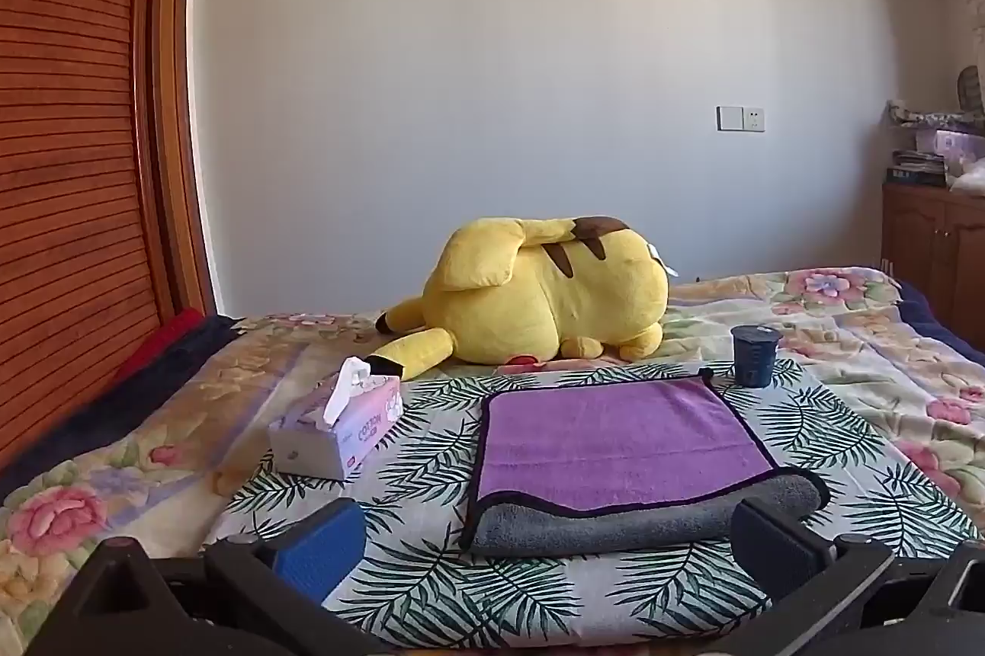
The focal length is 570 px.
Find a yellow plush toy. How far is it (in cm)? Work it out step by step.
Location: (540, 289)
Endpoints: (512, 218), (524, 355)
Size in the image = √((524 − 512)² + (355 − 218)²) = 138 px
Physical size ≈ 21.2 cm
Depth = focal length × physical size ÷ size in the image = 570 × 21.2 ÷ 138 = 87.6 cm
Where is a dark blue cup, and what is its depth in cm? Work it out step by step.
Location: (756, 344)
Endpoints: (756, 325), (756, 387)
Size in the image = 387 − 325 = 62 px
Physical size ≈ 7.8 cm
Depth = focal length × physical size ÷ size in the image = 570 × 7.8 ÷ 62 = 71.7 cm
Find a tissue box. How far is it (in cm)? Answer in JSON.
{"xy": [307, 450], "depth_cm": 51.8}
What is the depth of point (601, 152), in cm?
172.7
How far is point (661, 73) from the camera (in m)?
1.634
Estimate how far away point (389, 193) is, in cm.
175.2
